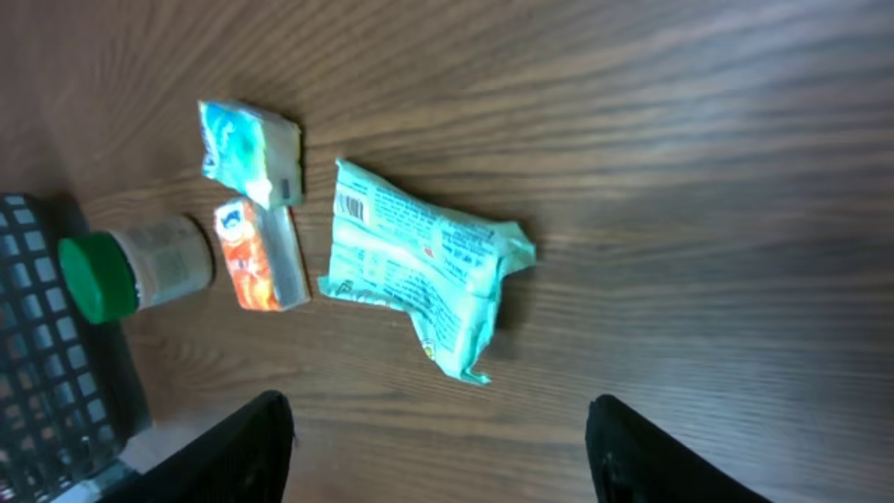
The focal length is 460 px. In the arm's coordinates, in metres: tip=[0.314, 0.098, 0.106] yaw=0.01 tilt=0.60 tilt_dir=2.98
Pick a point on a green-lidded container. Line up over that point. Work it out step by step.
Green-lidded container: at (141, 266)
Spot straight below the gripper: (601, 260)
Error right in the picture ≈ -0.311 m
Error up in the picture ≈ -0.056 m
Picture right, in the arm's axes = (cos(yaw), sin(yaw)) = (cos(0.01), sin(0.01)) = (1.000, 0.010)
Picture up, in the arm's axes = (-sin(yaw), cos(yaw)) = (-0.010, 1.000)
Move = error right × picture right + error up × picture up = -0.311 × (1.000, 0.010) + (-0.056) × (-0.010, 1.000) = (-0.310, -0.059) m
Goal = tip + move = (0.314, 0.098) + (-0.310, -0.059) = (0.004, 0.039) m
Distance to move = √((-0.310)² + (-0.059)²) = 0.316 m
Lined up already (within 0.02 m)? 0.316 ≥ 0.02, so no
